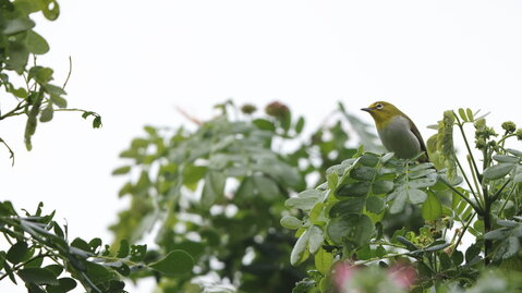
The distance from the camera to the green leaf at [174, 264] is 982 millimetres.
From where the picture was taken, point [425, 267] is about 973 millimetres away.
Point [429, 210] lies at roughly 1014 millimetres from the camera.
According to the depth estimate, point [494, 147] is 1025 millimetres from the camera.
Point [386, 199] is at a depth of 995 millimetres.
